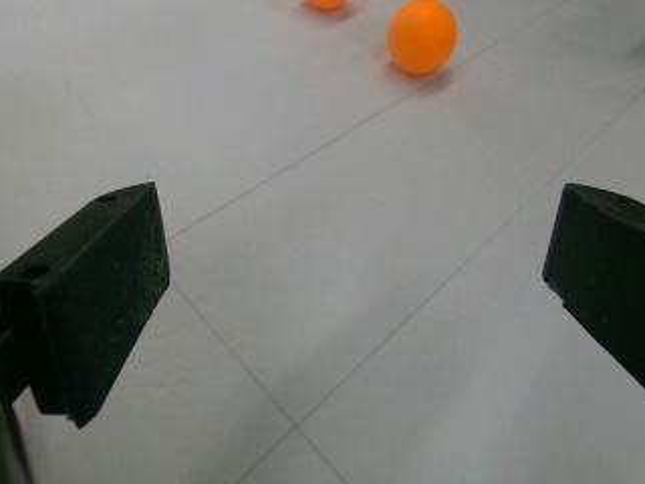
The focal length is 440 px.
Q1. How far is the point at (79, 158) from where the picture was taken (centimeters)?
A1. 21.0 centimeters or so.

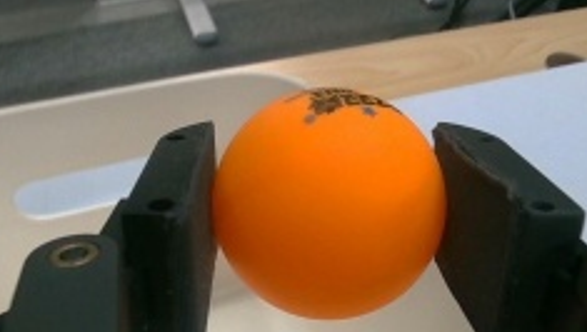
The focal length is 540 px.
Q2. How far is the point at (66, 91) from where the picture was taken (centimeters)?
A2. 145.2 centimeters or so.

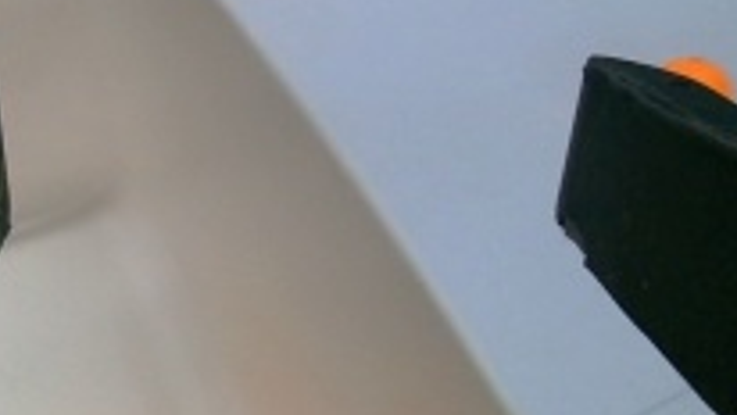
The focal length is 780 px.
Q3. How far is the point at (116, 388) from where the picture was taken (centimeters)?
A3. 27.4 centimeters or so.

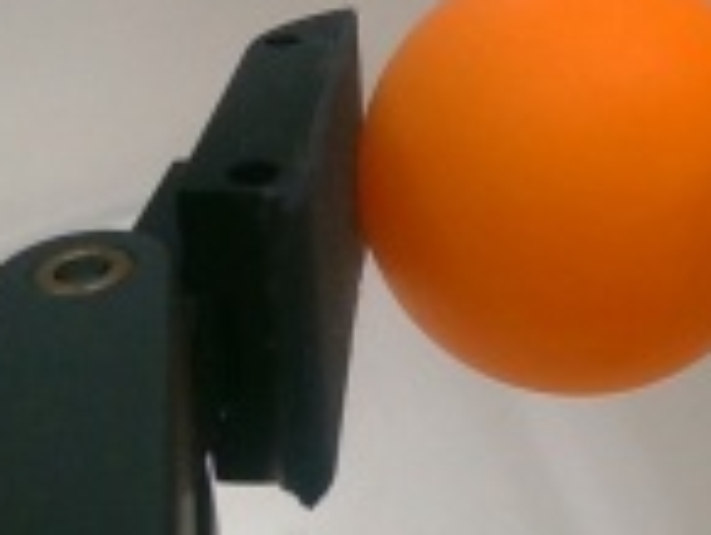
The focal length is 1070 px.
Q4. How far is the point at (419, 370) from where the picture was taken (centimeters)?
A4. 28.2 centimeters or so.

